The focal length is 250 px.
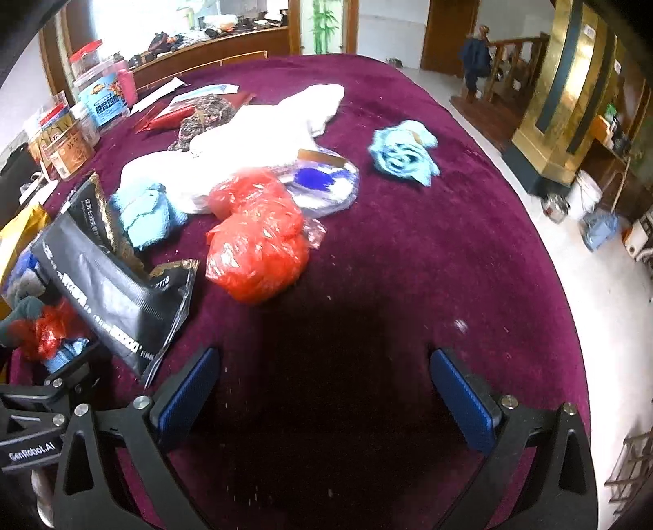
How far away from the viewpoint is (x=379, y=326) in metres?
0.122

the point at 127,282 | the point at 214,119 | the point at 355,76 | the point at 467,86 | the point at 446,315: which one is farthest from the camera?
the point at 467,86

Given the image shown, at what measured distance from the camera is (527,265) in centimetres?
13.5

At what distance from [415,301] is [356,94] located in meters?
0.309

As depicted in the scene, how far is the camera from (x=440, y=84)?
2.562 meters

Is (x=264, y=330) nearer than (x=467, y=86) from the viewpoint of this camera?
Yes

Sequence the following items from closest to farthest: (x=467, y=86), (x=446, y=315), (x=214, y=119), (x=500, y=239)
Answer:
(x=446, y=315) → (x=500, y=239) → (x=214, y=119) → (x=467, y=86)

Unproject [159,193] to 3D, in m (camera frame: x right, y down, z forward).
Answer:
(-0.108, -0.053, 0.132)

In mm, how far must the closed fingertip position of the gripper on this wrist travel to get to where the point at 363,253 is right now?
55

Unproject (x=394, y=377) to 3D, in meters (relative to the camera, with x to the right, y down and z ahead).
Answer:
(0.033, 0.048, 0.108)

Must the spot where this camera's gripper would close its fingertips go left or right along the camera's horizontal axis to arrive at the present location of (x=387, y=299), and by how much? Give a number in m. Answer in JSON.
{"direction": "right", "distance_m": 0.032}

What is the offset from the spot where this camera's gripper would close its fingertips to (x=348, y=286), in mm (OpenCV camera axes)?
(11, -30, 4)

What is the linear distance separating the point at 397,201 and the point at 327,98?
5.57 inches

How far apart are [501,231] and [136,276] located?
232mm

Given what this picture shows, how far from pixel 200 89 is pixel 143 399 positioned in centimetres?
46.2

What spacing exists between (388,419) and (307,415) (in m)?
0.037

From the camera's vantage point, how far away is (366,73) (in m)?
0.348

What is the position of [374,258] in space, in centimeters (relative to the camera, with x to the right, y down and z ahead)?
(2.9, -0.9, 14.3)

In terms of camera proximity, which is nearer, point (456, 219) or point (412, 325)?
point (412, 325)

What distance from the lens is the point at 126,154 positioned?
234mm

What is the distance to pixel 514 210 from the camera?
160 millimetres

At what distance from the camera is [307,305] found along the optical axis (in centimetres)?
12.8

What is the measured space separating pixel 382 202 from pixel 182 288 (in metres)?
0.137

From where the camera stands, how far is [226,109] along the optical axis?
19.7 cm

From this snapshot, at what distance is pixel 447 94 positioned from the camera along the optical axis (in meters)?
2.298

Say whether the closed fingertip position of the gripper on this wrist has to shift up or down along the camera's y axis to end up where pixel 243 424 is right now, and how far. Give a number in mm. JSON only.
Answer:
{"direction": "down", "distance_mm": 32}
